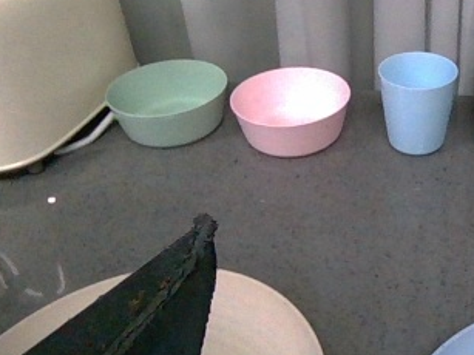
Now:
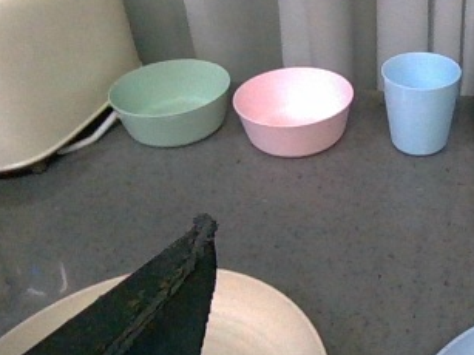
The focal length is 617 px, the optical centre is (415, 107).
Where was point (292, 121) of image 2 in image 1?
[289, 121]
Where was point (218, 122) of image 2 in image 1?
[215, 122]
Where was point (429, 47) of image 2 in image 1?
[427, 46]
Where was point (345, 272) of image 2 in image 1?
[342, 271]
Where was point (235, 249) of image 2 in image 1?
[232, 249]
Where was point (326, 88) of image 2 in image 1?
[323, 88]
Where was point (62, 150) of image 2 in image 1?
[59, 151]
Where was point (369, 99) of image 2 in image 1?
[367, 99]
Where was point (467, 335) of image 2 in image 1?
[463, 334]
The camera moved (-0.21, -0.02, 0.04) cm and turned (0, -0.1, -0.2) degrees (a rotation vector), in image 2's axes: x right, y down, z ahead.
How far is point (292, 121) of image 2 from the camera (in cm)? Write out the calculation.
Same point in image 1: (289, 121)
Lens distortion: small
With the camera's turn undone = (289, 121) rotated by (0, 0.1, 0.2) degrees = (290, 121)
Parallax in x = 290 − 292 = -2 px, too small to triangulate
Depth ≈ 64.9 cm
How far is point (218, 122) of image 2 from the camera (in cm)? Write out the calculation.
Same point in image 1: (215, 122)
Lens distortion: small
With the camera's turn undone = (215, 122) rotated by (0, 0.1, 0.2) degrees = (216, 121)
Parallax in x = 216 − 218 = -2 px, too small to triangulate
Depth ≈ 62.6 cm
